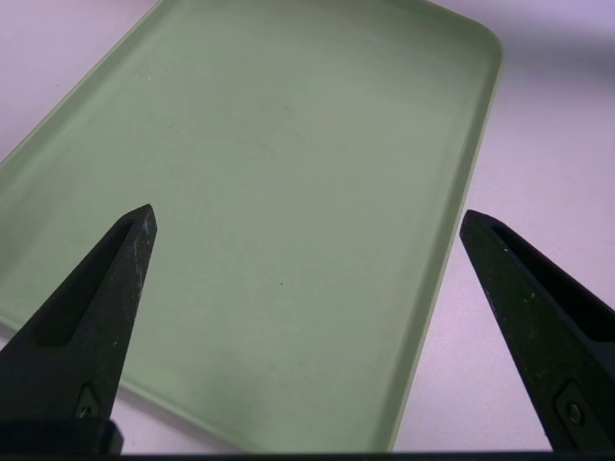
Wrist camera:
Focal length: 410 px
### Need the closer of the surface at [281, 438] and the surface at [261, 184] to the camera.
The surface at [281, 438]

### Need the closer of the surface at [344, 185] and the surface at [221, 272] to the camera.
The surface at [221, 272]

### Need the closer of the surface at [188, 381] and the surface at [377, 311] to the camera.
The surface at [188, 381]

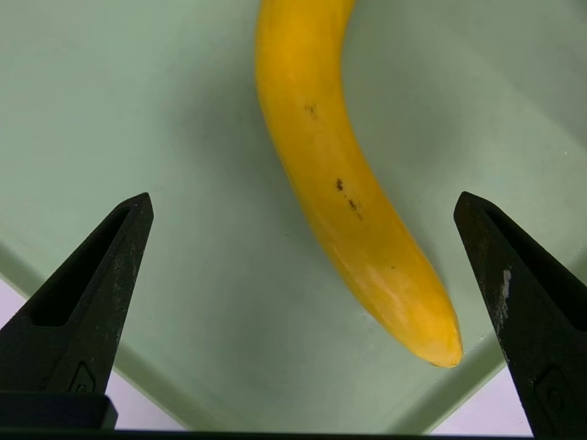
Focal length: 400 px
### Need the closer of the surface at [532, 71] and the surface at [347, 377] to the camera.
The surface at [532, 71]

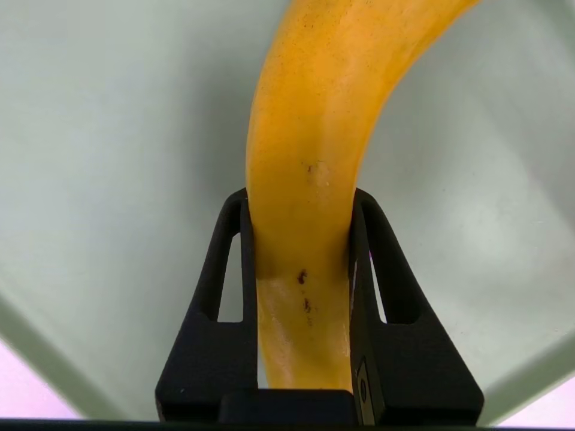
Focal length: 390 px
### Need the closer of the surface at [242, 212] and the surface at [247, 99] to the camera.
The surface at [242, 212]

